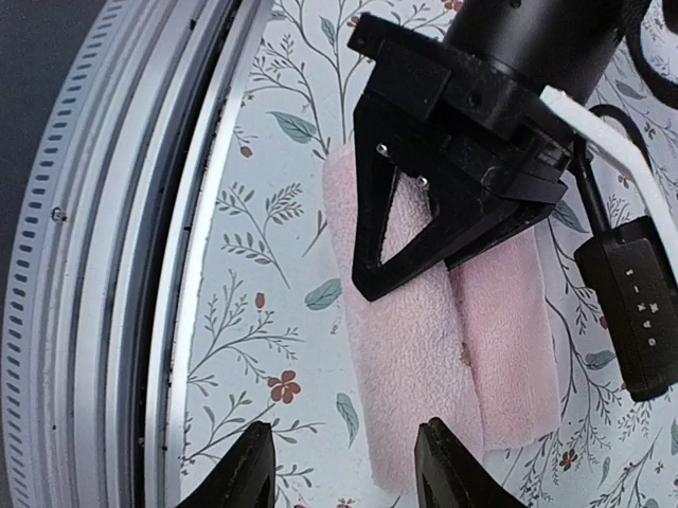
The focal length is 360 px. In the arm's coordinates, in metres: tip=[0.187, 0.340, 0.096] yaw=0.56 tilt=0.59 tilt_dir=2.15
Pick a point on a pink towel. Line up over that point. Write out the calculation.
Pink towel: at (415, 378)
Where the gripper would land: (346, 375)
Offset right in the image ≈ 0.027 m
Offset up in the image ≈ 0.008 m
Image right, in the arm's axes = (cos(yaw), sin(yaw)) = (cos(0.56), sin(0.56)) = (0.847, 0.531)
Image up, in the arm's axes = (-sin(yaw), cos(yaw)) = (-0.531, 0.847)
Move = offset right · image right + offset up · image up = 0.027 · (0.847, 0.531) + 0.008 · (-0.531, 0.847) = (0.019, 0.021) m
New position = tip + move = (0.187, 0.340) + (0.019, 0.021) = (0.206, 0.361) m
Length of the move = √(0.019² + 0.021²) = 0.028 m
Lined up before moving (within 0.02 m)? 0.028 ≥ 0.02, so no
